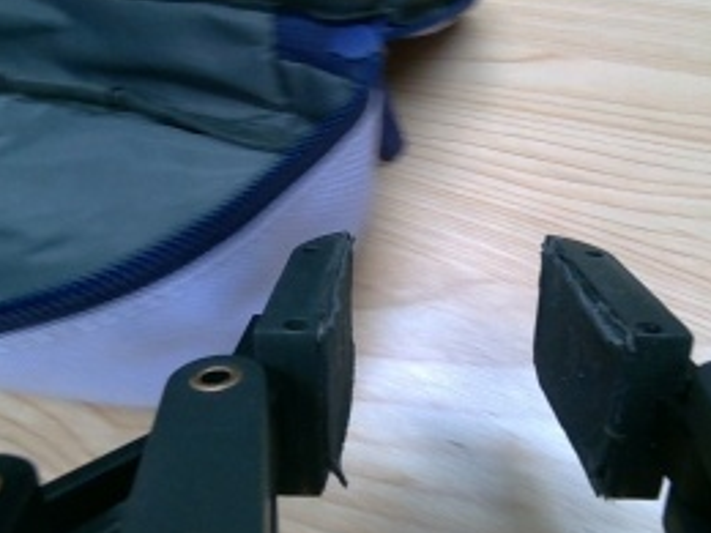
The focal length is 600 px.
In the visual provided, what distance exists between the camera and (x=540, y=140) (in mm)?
176

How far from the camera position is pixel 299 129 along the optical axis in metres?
0.17

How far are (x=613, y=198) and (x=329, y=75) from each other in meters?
0.09

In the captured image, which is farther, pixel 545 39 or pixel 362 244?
pixel 545 39

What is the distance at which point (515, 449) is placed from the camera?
12.4 centimetres

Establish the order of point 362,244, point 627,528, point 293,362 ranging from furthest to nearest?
point 362,244 > point 627,528 > point 293,362

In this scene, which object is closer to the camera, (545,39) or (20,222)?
(20,222)

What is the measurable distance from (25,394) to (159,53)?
103mm

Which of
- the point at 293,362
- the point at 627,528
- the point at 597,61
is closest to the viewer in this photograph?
the point at 293,362

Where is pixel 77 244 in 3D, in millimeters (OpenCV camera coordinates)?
(-75, -6, 166)

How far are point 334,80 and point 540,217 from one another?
0.07m

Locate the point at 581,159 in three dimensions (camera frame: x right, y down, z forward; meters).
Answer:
(0.066, -0.031, 0.170)

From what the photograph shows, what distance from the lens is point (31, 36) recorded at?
203mm

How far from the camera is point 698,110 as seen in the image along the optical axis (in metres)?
0.17

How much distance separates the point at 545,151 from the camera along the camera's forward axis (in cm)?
17.4

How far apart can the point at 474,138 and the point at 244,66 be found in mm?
71

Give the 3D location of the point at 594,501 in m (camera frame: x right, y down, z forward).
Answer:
(0.048, 0.047, 0.116)

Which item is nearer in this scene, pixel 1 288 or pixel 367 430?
pixel 367 430

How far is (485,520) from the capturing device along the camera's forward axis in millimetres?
117

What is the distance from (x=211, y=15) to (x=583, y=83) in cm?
11.7

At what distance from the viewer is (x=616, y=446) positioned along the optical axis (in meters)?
0.07

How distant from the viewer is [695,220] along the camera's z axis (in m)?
0.15

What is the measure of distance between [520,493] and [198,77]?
14.6cm
